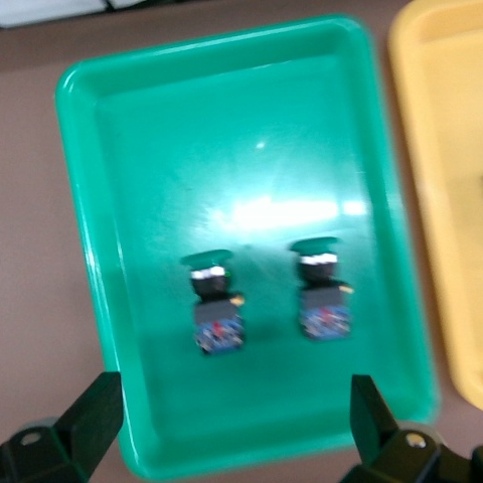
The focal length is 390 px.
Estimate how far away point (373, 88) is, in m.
0.304
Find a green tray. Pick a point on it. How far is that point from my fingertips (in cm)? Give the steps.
Where the fingertips would meet: at (240, 384), depth ~ 16.4 cm
Green tray: at (144, 151), depth ~ 32.8 cm
Ahead = object depth - fingertip depth = 32.8 - 16.4 = 16.4 cm
Right of the fingertips ~ -9.2 cm
Down from the fingertips ~ -13.7 cm
Total distance = sqrt(ahead**2 + right**2 + down**2) = sqrt(16.4**2 + (-9.2)**2 + (-13.7)**2) = 23.3 cm
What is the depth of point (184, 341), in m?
0.327
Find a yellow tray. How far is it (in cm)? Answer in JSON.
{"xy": [475, 333], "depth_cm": 32.7}
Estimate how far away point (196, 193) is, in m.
0.328
